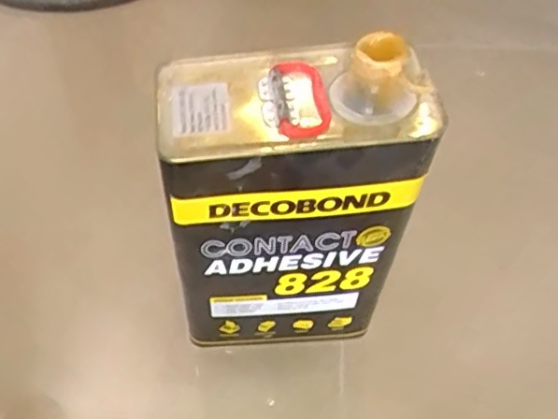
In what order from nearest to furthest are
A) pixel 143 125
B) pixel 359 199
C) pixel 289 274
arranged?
pixel 359 199 → pixel 289 274 → pixel 143 125

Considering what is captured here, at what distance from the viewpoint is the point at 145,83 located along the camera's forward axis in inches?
29.36

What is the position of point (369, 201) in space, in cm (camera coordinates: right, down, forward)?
(5.5, -0.3, 37.7)

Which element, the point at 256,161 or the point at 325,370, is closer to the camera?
the point at 256,161

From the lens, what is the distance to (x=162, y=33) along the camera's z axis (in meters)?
0.78

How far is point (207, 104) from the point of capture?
36.1cm

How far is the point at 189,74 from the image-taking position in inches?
15.19

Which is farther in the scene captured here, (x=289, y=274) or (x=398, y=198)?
(x=289, y=274)

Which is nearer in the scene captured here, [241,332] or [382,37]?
[382,37]

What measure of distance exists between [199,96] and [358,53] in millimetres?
95

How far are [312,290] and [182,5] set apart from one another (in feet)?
1.68

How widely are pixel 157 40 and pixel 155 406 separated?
492 millimetres

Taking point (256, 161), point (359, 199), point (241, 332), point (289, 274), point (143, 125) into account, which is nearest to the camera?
point (256, 161)

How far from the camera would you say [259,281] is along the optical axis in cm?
42.8

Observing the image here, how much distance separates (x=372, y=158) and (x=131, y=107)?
1.582 ft

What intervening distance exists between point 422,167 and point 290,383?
0.780ft

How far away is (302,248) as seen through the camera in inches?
15.91

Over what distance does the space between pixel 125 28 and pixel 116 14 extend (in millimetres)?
30

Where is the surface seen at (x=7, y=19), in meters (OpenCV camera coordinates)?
(-0.416, -0.288, 0.882)

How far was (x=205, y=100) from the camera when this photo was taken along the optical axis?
14.28 inches

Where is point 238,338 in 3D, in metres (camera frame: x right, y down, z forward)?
(-0.036, 0.113, 0.497)

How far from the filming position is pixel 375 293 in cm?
48.2

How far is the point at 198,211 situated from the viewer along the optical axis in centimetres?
36.4
